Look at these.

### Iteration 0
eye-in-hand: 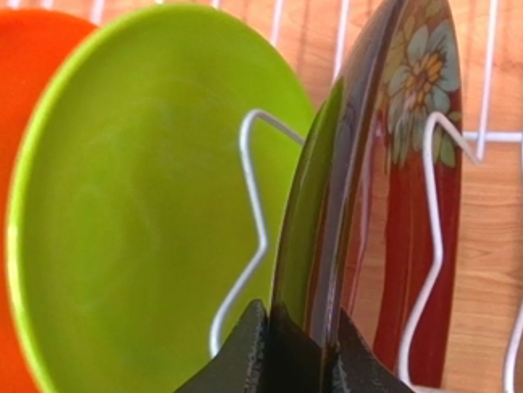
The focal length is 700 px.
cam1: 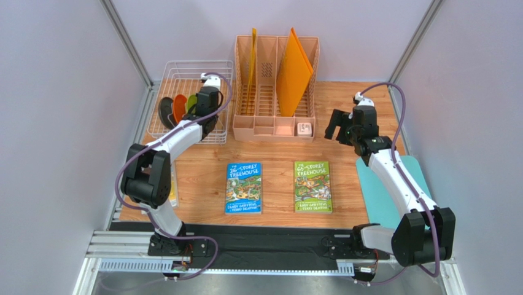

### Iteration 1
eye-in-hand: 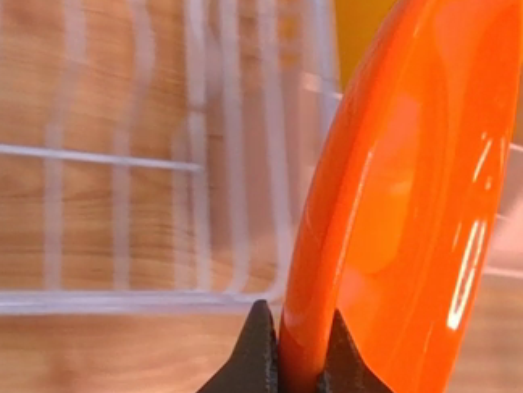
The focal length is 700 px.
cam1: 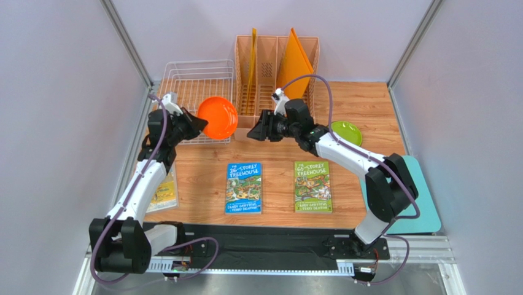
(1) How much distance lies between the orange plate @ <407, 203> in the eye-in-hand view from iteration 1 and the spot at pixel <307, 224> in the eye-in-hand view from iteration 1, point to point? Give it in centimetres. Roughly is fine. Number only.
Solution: 9
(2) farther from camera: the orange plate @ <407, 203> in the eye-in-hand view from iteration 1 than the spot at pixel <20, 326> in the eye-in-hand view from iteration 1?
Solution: No.
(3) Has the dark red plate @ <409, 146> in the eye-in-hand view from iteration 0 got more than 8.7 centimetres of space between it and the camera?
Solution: Yes.
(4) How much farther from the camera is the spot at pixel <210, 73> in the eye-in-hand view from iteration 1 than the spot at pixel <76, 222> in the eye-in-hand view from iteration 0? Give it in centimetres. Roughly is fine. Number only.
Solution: 21
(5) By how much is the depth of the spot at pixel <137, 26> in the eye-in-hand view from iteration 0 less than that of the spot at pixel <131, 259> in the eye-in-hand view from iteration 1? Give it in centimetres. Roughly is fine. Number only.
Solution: 14
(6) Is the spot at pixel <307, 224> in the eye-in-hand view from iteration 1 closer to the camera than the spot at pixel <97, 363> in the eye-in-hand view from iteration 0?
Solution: Yes.
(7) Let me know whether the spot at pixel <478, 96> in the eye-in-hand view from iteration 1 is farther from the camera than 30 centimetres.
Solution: No.
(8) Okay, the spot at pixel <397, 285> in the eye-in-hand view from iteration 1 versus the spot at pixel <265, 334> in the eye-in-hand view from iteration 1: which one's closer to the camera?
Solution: spot at pixel <265, 334> in the eye-in-hand view from iteration 1
